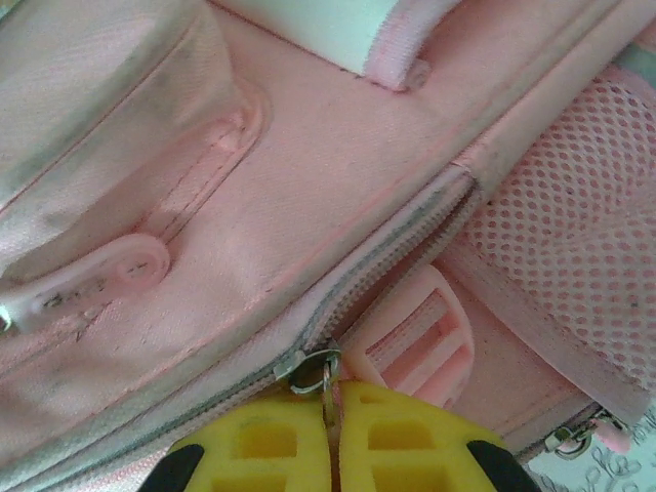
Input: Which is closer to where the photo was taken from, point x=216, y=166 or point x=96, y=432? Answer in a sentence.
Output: Measured from the camera, the closer of point x=216, y=166 and point x=96, y=432 is point x=96, y=432.
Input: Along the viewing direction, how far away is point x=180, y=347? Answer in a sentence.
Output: In this image, the depth of point x=180, y=347 is roughly 80 millimeters.
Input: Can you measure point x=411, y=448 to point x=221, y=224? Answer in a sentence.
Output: Point x=221, y=224 lies at a distance from point x=411, y=448 of about 61 millimeters.
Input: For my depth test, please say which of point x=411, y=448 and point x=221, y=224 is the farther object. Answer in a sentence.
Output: Of point x=411, y=448 and point x=221, y=224, the one farther from the camera is point x=221, y=224.
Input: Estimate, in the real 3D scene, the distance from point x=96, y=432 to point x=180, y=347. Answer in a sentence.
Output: In the real scene, point x=96, y=432 and point x=180, y=347 are separated by 23 millimeters, point to point.
